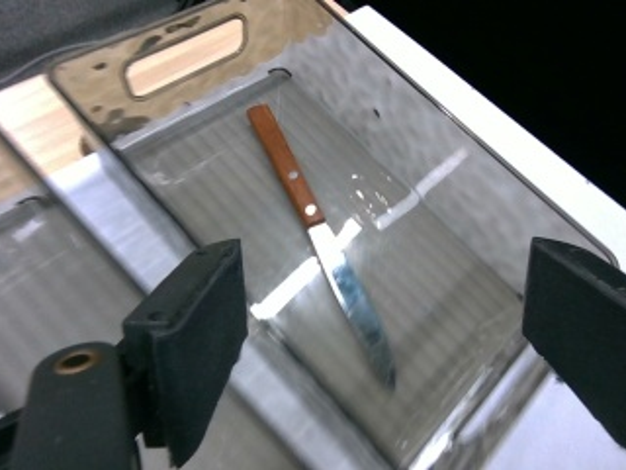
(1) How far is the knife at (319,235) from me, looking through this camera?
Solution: approximately 0.269 metres
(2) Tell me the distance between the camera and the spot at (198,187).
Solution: approximately 0.280 metres
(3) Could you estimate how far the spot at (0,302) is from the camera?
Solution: approximately 0.236 metres
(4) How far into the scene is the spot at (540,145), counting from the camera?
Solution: approximately 0.333 metres
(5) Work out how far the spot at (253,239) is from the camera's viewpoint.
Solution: approximately 0.268 metres
